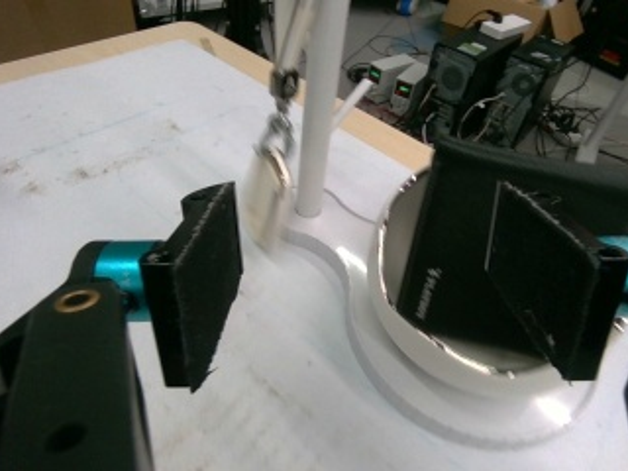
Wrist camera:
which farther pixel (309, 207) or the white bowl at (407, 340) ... pixel (309, 207)
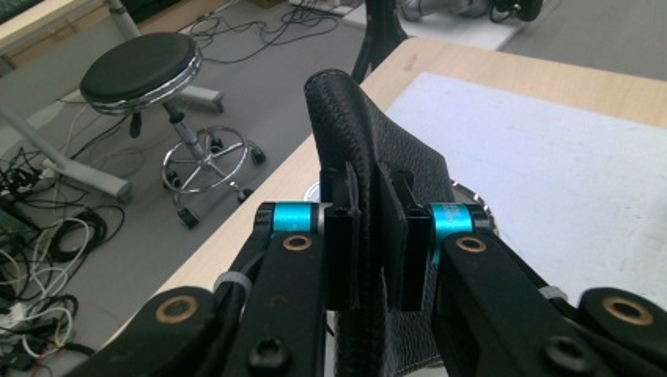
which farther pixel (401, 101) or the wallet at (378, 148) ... pixel (401, 101)
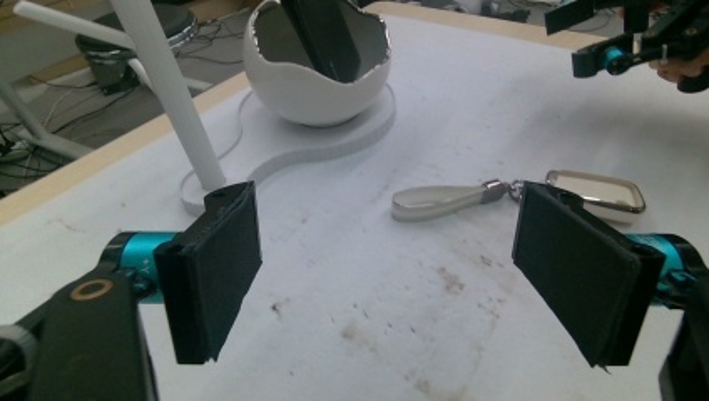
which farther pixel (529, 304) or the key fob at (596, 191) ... the key fob at (596, 191)
